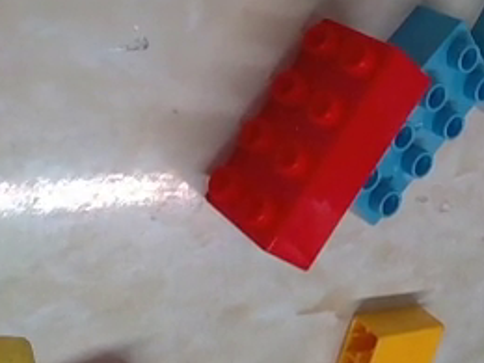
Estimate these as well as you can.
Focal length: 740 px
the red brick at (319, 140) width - 4 cm
